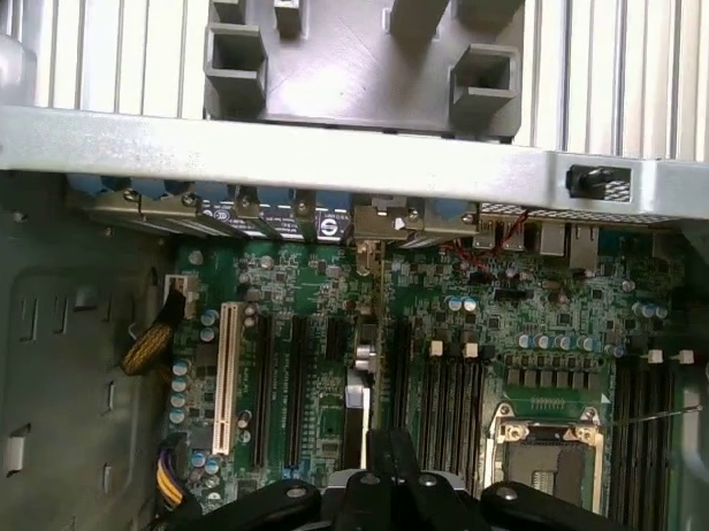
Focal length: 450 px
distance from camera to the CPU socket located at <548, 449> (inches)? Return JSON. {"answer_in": 11.0}
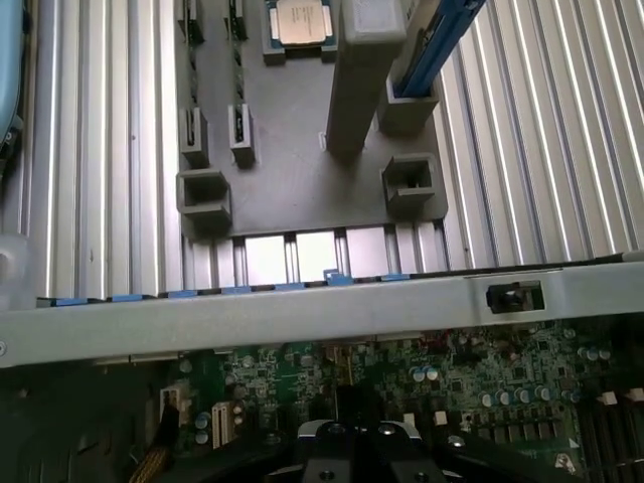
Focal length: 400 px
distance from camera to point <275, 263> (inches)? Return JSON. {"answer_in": 11.9}
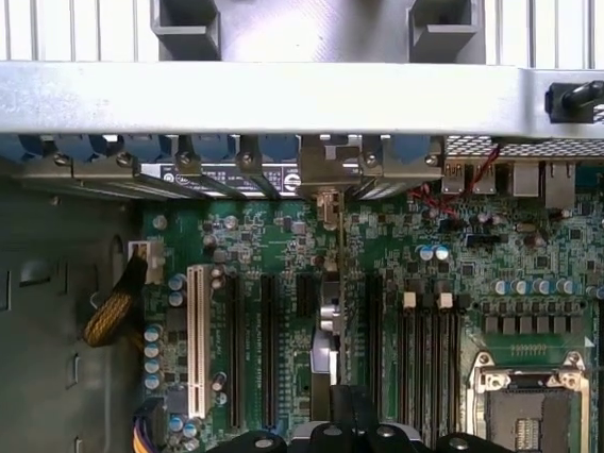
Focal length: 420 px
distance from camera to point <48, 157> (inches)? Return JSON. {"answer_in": 5.4}
